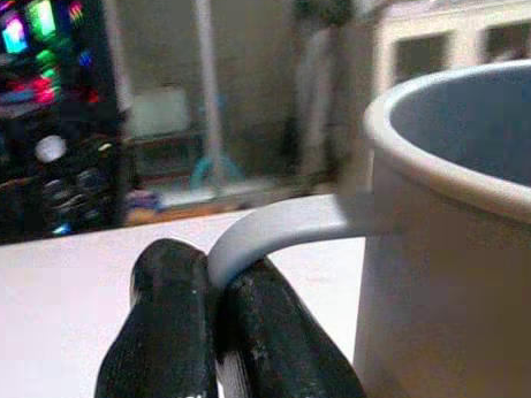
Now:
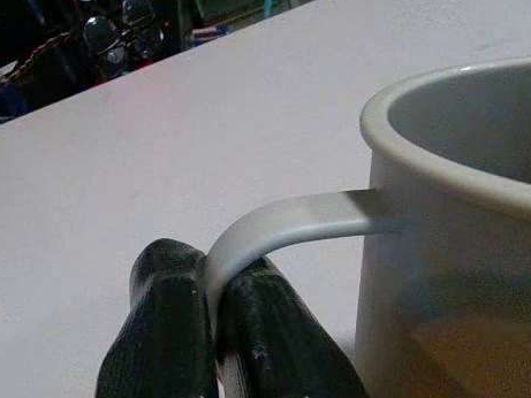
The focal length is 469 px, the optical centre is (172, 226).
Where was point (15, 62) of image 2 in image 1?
out of view
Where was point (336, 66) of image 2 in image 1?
hidden
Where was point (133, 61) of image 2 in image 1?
[81, 214]
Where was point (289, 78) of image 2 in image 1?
hidden
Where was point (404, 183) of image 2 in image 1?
on the gripper
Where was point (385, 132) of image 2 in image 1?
on the gripper
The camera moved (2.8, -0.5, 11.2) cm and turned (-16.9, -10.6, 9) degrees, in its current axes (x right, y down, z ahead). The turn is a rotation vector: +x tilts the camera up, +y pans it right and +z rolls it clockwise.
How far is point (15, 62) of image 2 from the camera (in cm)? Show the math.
Match in image 1: out of view, so can't triangulate
Depth by eye: about 79.0 cm
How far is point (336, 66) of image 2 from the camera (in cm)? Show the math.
Match in image 1: hidden, so can't triangulate
Depth by eye: about 33.9 cm
